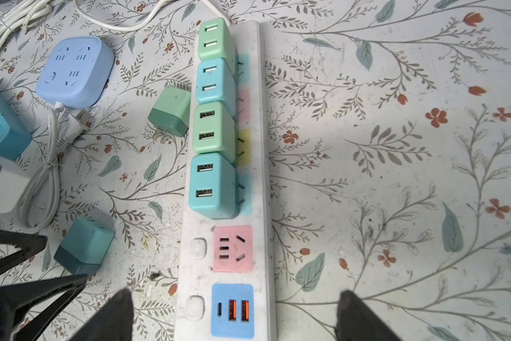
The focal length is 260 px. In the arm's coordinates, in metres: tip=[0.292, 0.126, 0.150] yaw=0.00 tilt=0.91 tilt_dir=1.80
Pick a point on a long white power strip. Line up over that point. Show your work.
Long white power strip: pixel (259, 188)
Where the gripper would land: (279, 288)
Error right in the picture ≈ -0.008 m
Error up in the picture ≈ 0.074 m
Picture right, in the arm's axes = (cos(yaw), sin(yaw)) = (cos(0.00), sin(0.00)) = (1.000, 0.000)
Picture up, in the arm's axes = (-sin(yaw), cos(yaw)) = (0.000, 1.000)
Move = error right × picture right + error up × picture up = -0.008 × (1.000, 0.000) + 0.074 × (0.000, 1.000) = (-0.008, 0.074) m
New position = tip + move = (0.292, 0.126) + (-0.008, 0.074) = (0.284, 0.200) m
Length of the move = √((-0.008)² + 0.074²) = 0.074 m
Lined up before moving (within 0.02 m)? 0.074 ≥ 0.02, so no
